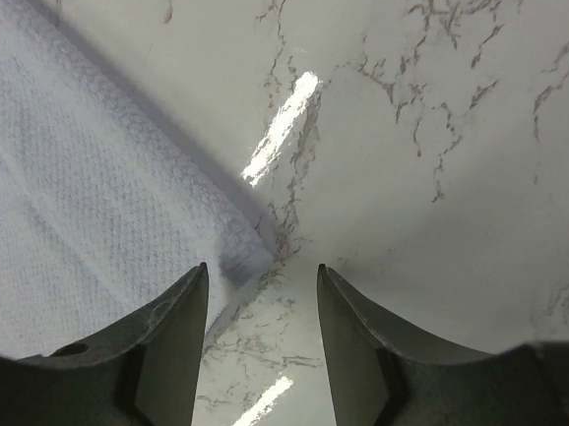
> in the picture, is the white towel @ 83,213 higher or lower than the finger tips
higher
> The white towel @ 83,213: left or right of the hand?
left
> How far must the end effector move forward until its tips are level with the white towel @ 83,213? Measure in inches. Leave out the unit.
2.1
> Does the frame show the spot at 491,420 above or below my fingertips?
below
